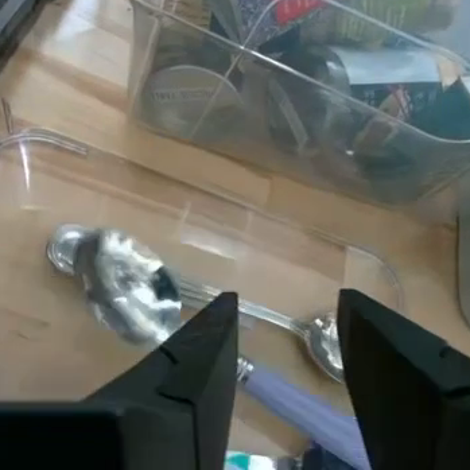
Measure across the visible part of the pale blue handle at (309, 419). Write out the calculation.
Physical size ~ 1.6 cm
Endpoints: (302, 431), (323, 400)
Apparent size = sqrt((323 - 302)**2 + (431 - 400)**2) = 37 px
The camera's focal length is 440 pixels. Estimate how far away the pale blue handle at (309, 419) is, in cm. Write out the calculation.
Depth = focal length * physical size / apparent size = 440 * 1.6 / 37 = 19.0 cm
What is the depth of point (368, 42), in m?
0.188
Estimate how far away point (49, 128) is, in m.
0.208
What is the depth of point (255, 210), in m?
0.233
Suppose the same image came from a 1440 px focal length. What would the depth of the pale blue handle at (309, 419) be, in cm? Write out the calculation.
Depth = focal length * physical size / apparent size = 1440 * 1.6 / 37 = 62.3 cm
